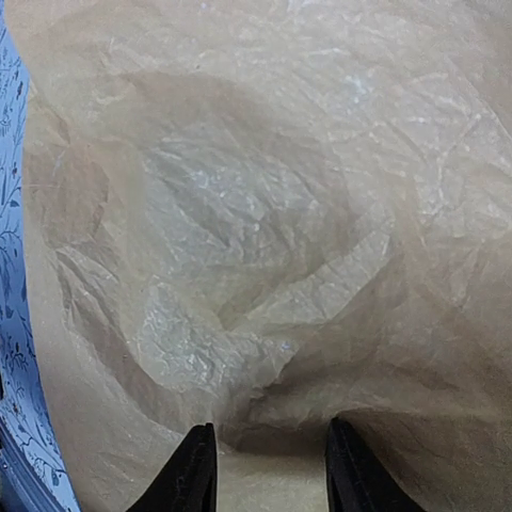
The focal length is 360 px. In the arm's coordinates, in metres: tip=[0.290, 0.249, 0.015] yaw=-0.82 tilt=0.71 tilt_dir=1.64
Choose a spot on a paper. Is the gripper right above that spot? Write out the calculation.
Paper: pixel (308, 212)
Going straight down, the gripper lands at: (284, 430)
Gap right in the image ≈ 0.008 m
Gap up in the image ≈ 0.063 m
Image right, in the arm's axes = (cos(yaw), sin(yaw)) = (cos(-0.82), sin(-0.82)) = (0.682, -0.731)
Image up, in the arm's axes = (-sin(yaw), cos(yaw)) = (0.731, 0.682)
Move = gap right × image right + gap up × image up = 0.008 × (0.682, -0.731) + 0.063 × (0.731, 0.682) = (0.052, 0.037) m
Target = tip + move = (0.290, 0.249) + (0.052, 0.037) = (0.342, 0.286) m
Distance to move = √(0.052² + 0.037²) = 0.064 m
Lined up (within 0.02 m)? 0.064 ≥ 0.02, so no
